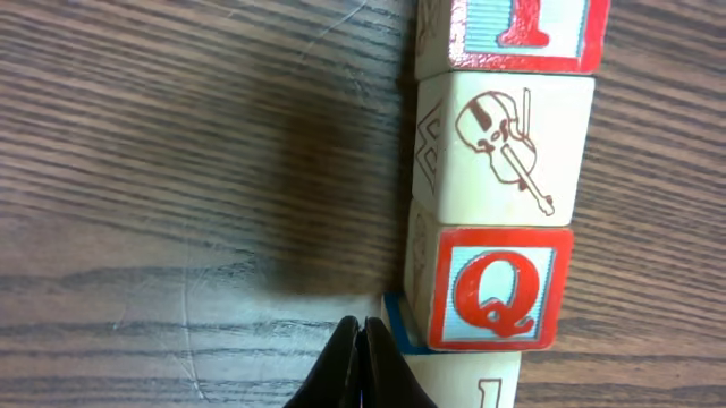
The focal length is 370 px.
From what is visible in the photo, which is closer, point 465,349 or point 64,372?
point 465,349

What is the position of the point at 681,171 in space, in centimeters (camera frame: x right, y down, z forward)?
(9.7, -0.9, 10.9)

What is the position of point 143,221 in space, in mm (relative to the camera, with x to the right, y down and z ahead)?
(-61, 5, 102)

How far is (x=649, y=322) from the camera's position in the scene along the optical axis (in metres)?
0.121

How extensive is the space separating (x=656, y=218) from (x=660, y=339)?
0.044 metres

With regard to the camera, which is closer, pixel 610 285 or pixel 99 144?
pixel 99 144

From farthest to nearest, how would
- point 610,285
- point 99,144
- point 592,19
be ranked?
1. point 610,285
2. point 99,144
3. point 592,19

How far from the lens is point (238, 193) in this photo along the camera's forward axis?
10.2 cm

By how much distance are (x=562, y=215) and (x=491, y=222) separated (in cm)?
1.5

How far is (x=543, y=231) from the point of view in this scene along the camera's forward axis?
0.078m

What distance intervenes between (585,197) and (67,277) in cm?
15.4

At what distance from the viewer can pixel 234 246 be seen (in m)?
0.106

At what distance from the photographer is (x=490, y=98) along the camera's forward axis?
0.071 metres

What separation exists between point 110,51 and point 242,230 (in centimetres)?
5.6

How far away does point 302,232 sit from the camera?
0.349ft

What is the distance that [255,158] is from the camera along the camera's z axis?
0.101m

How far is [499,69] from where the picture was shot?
0.070 m

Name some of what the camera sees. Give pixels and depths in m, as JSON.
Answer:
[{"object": "blocks", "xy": [506, 143], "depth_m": 0.073}]
